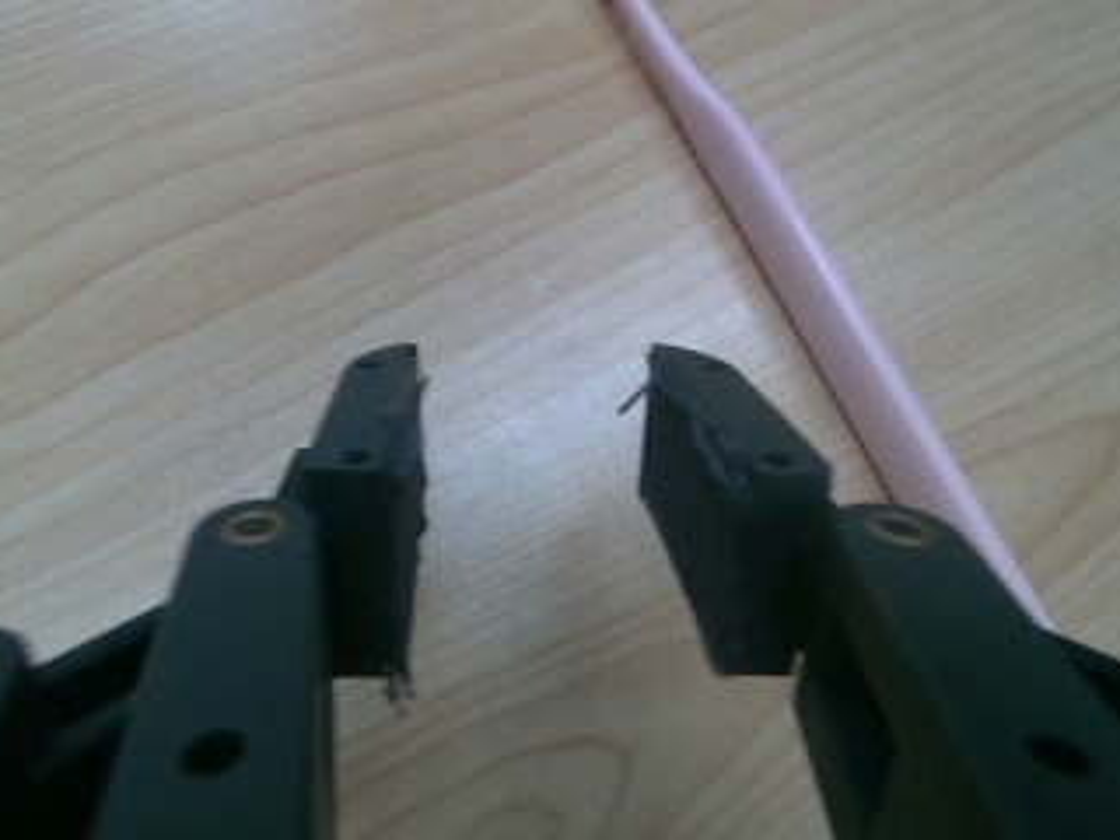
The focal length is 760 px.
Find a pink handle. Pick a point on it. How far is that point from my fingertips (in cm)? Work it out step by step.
Where the fingertips would meet: pixel (554, 433), depth: about 11.2 cm
Pink handle: pixel (897, 428), depth: about 13.9 cm
Ahead = object depth - fingertip depth = 13.9 - 11.2 = 2.7 cm
Right of the fingertips: about 6.6 cm
Down from the fingertips: about 0.0 cm
Straight-line distance = sqrt(ahead^2 + right^2 + down^2) = sqrt(2.7^2 + 6.6^2 + 0.0^2) = 7.1 cm
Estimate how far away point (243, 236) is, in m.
0.14
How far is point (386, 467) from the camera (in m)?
0.08
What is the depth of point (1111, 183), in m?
0.17
